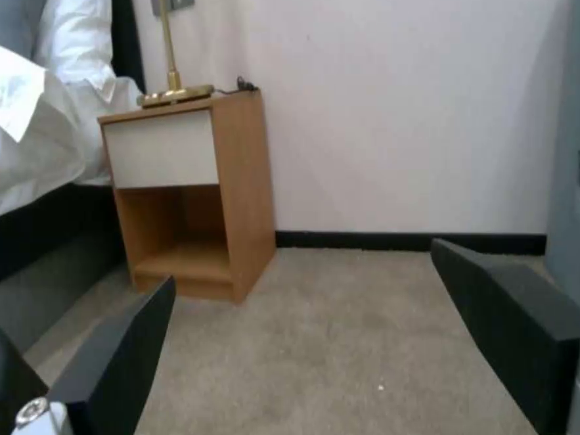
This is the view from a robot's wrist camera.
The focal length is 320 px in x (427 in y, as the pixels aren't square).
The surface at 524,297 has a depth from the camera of 8.8 cm.
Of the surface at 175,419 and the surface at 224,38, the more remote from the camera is the surface at 224,38.
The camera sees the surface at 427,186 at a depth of 96.1 cm.
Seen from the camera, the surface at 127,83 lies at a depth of 110.2 cm.
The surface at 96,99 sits 97.0 cm from the camera.
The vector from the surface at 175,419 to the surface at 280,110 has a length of 73.1 cm.
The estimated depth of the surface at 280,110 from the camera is 105.2 cm.
